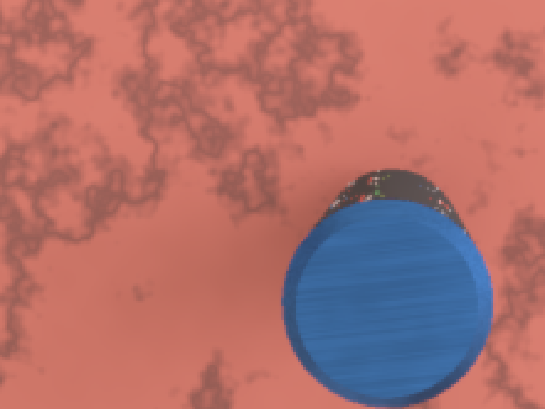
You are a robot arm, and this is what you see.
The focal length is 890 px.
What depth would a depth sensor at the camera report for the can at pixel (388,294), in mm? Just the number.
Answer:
217
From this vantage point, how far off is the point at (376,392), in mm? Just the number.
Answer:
219
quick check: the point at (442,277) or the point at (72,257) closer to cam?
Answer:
point at (442,277)
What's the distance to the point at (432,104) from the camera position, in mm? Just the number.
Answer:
342
